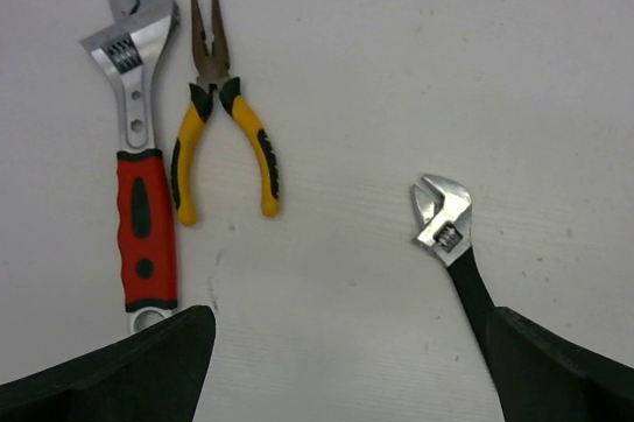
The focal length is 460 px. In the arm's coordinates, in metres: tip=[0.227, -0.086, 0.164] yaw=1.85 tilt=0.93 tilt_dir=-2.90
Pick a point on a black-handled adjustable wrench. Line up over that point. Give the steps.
Black-handled adjustable wrench: at (451, 243)
Going straight down, the gripper lands at: (348, 299)
Gap right in the picture ≈ 0.070 m
Gap up in the picture ≈ 0.038 m
Picture right, in the arm's axes = (cos(yaw), sin(yaw)) = (cos(1.85), sin(1.85)) = (-0.276, 0.961)
Picture up, in the arm's axes = (-sin(yaw), cos(yaw)) = (-0.961, -0.276)
Move = gap right × picture right + gap up × picture up = 0.070 × (-0.276, 0.961) + 0.038 × (-0.961, -0.276) = (-0.056, 0.057) m
Target = tip + move = (0.227, -0.086) + (-0.056, 0.057) = (0.171, -0.029) m
Distance to move = √((-0.056)² + 0.057²) = 0.080 m
Lined up before the move (within 0.02 m)? 0.080 ≥ 0.02, so no
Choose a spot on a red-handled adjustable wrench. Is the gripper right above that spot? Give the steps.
Red-handled adjustable wrench: at (142, 155)
Going straight down, the gripper lands at: (348, 299)
Gap right in the picture ≈ -0.136 m
Gap up in the picture ≈ 0.096 m
Picture right, in the arm's axes = (cos(yaw), sin(yaw)) = (cos(1.85), sin(1.85)) = (-0.276, 0.961)
Picture up, in the arm's axes = (-sin(yaw), cos(yaw)) = (-0.961, -0.276)
Move = gap right × picture right + gap up × picture up = -0.136 × (-0.276, 0.961) + 0.096 × (-0.961, -0.276) = (-0.055, -0.157) m
Target = tip + move = (0.227, -0.086) + (-0.055, -0.157) = (0.172, -0.243) m
Distance to move = √((-0.055)² + (-0.157)²) = 0.166 m
Lined up (within 0.02 m)? 0.166 ≥ 0.02, so no
